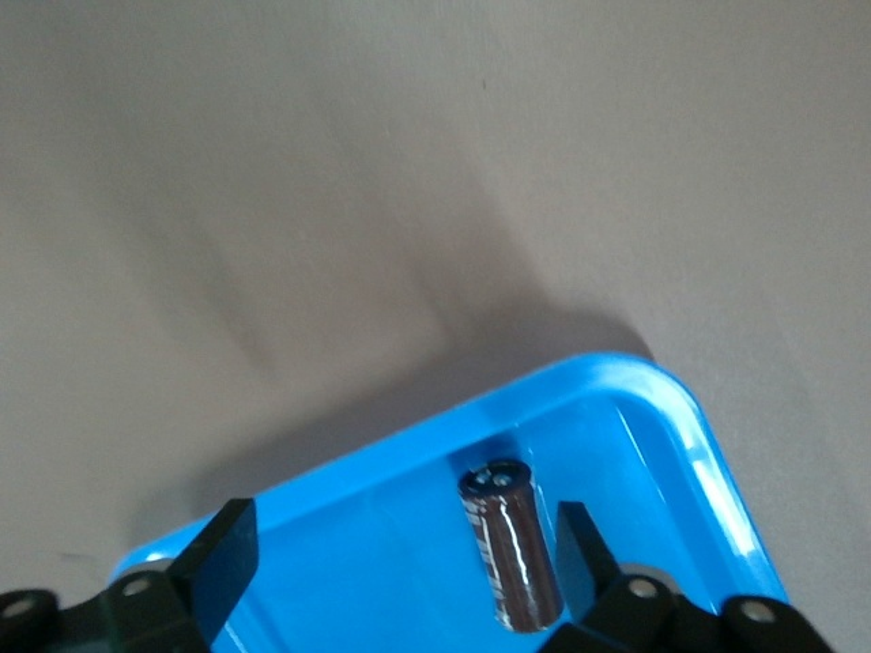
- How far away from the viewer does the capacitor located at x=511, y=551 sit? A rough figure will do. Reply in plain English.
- The capacitor located at x=511, y=551 sits 199 millimeters from the camera.
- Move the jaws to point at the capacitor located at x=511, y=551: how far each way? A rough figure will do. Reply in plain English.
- Along its own axes, the gripper should go toward the capacitor located at x=511, y=551 by 37 millimeters to the right and 24 millimeters down.
